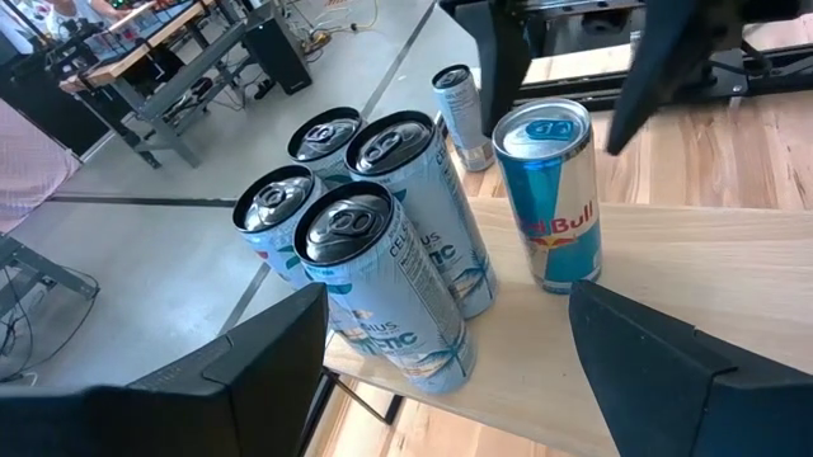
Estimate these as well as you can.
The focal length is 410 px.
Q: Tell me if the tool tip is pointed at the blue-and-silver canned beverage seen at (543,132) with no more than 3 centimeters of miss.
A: No.
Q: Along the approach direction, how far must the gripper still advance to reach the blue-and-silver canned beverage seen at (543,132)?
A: Approximately 13.5 centimeters.
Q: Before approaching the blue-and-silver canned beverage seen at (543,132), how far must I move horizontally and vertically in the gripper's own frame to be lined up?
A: Right: 6.3 centimeters, then up: 3.0 centimeters.
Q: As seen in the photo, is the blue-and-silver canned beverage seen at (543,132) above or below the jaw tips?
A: Above.
